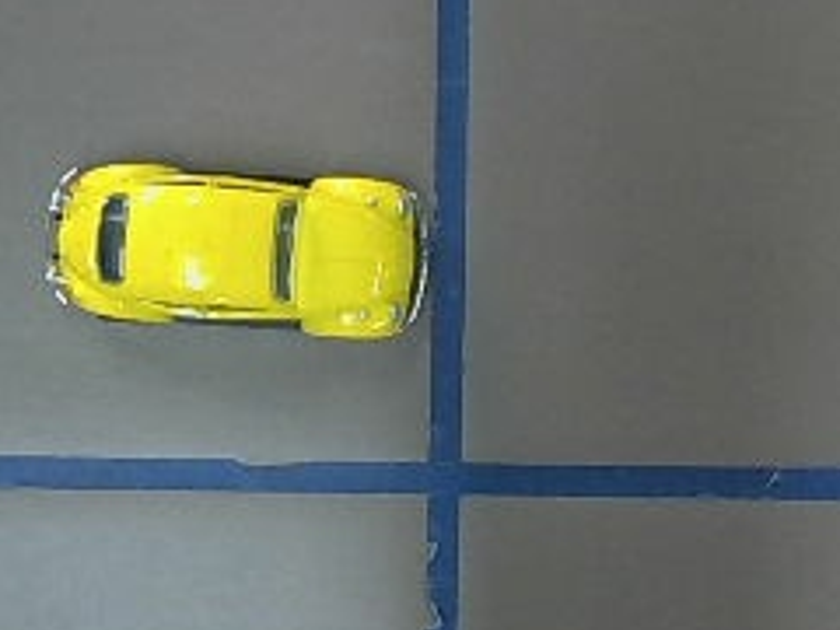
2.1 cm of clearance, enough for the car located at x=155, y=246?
No
